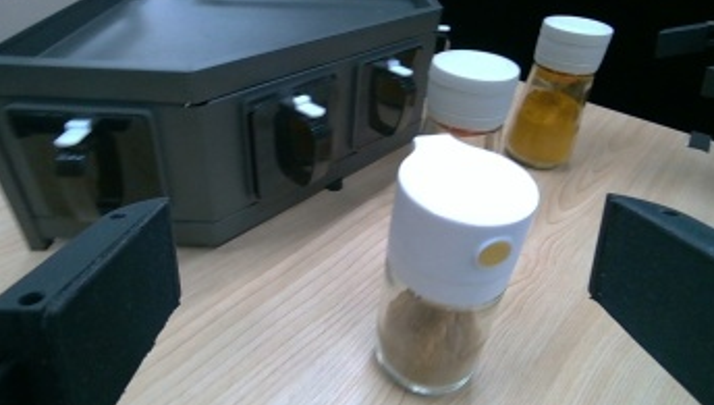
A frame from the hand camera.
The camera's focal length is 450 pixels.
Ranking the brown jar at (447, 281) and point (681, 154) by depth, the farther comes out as point (681, 154).
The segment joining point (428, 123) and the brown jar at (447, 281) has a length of 0.14 metres.
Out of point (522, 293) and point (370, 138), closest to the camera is point (522, 293).
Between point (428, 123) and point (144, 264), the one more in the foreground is point (144, 264).
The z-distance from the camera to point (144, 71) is 0.25 metres.
